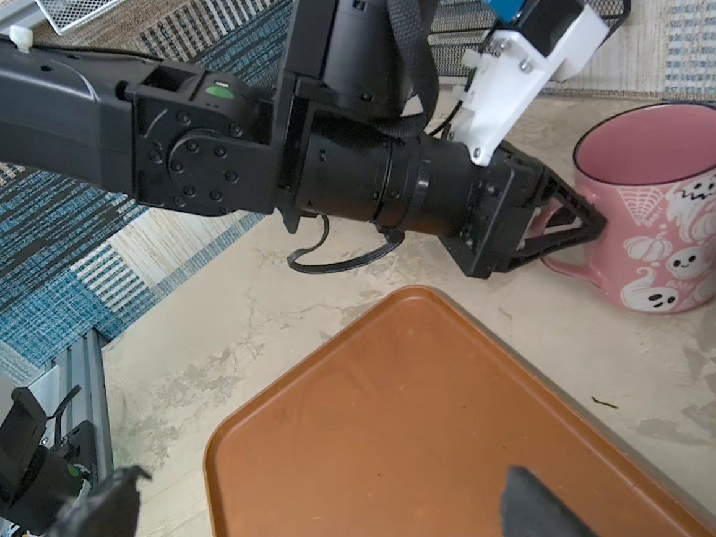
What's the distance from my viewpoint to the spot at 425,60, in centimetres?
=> Measured from the camera, the spot at 425,60 is 20.5 cm away.
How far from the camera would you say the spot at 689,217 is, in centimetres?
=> The spot at 689,217 sits 27.0 cm from the camera.
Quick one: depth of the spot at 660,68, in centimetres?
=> The z-distance from the camera to the spot at 660,68 is 51.3 cm.
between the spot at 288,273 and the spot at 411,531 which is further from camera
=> Of the spot at 288,273 and the spot at 411,531, the more distant from the viewpoint is the spot at 288,273.
